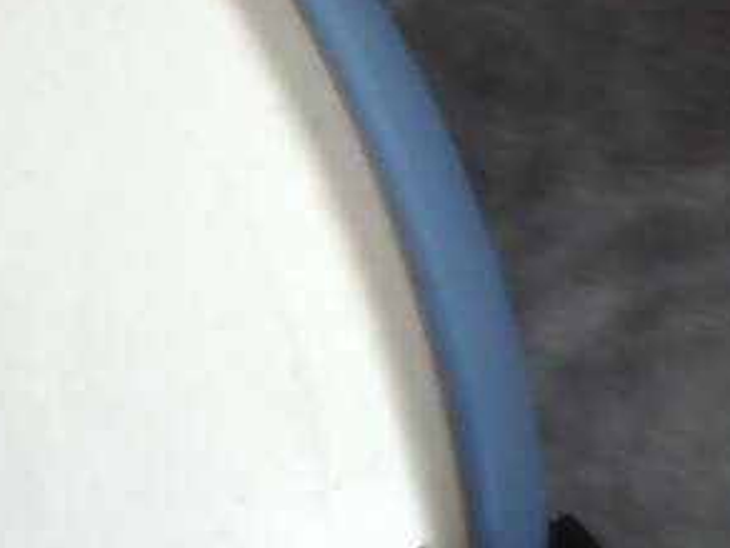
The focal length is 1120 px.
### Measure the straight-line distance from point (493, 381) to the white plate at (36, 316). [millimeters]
102 mm

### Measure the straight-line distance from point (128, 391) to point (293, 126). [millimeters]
81 mm

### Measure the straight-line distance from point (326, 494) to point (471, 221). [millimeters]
57 mm

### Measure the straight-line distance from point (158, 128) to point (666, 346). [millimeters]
87 mm

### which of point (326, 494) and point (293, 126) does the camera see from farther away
point (326, 494)

